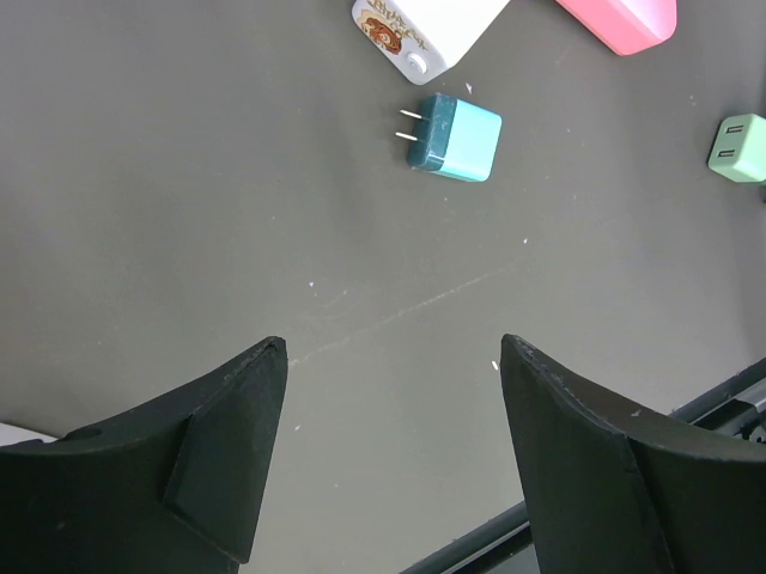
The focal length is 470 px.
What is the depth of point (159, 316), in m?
0.260
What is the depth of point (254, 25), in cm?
24.8
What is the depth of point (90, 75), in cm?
23.1
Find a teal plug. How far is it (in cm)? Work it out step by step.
Position in the image: (456, 136)
Edge pixels: (414, 127), (496, 148)
Size in the image = √((496 - 414)² + (148 - 127)²) = 85 px
Real size ≈ 5.0 cm
Depth = focal length × real size / size in the image = 470 × 5.0 / 85 = 27.6 cm
